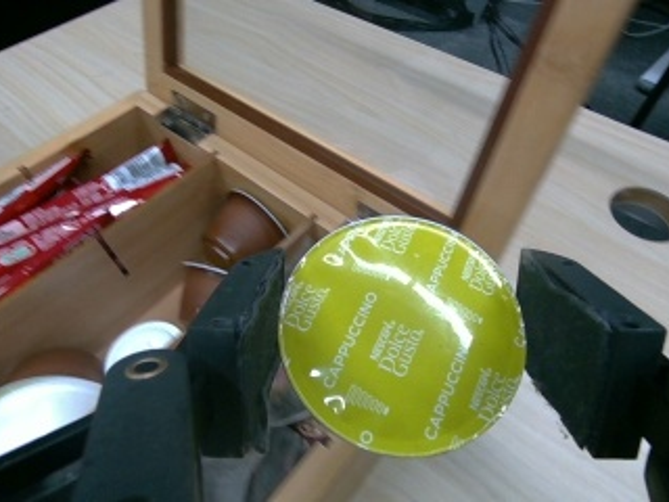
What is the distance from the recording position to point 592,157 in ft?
1.09

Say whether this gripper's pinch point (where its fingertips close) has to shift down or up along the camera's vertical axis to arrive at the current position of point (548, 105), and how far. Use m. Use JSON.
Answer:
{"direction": "up", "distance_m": 0.053}

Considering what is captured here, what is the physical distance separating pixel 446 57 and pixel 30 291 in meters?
0.37

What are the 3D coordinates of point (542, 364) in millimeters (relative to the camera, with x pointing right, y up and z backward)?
(40, -22, -85)

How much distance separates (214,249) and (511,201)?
0.483 feet

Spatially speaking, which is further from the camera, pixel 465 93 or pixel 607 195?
pixel 465 93

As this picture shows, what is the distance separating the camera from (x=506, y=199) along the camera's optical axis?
0.16m

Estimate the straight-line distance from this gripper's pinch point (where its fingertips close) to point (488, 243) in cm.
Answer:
7.6

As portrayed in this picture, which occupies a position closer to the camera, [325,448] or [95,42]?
[325,448]

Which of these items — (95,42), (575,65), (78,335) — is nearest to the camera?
(575,65)

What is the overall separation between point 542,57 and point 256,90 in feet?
0.98

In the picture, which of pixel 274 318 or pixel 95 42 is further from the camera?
pixel 95 42

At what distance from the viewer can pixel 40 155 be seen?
245 mm

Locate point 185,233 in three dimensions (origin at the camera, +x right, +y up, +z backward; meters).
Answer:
(-0.080, 0.010, -0.250)

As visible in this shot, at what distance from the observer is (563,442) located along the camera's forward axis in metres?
0.22

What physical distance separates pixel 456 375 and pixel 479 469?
0.16m

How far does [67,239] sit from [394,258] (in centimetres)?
17.7

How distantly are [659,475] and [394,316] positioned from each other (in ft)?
0.15

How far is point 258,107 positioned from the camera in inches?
9.24

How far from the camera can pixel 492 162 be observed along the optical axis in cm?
15.9

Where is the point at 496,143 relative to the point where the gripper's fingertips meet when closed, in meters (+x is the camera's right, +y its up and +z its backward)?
(0.041, 0.044, -0.044)

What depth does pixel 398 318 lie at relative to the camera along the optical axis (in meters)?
0.08

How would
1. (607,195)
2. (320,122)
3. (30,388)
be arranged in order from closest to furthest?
(30,388), (607,195), (320,122)

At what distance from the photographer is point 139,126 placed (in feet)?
0.90

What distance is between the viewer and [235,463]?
163mm

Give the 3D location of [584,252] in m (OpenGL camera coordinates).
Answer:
(0.161, -0.001, -0.282)

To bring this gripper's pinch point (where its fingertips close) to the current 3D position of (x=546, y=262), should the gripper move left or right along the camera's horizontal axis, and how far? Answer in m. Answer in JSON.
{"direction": "right", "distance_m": 0.025}
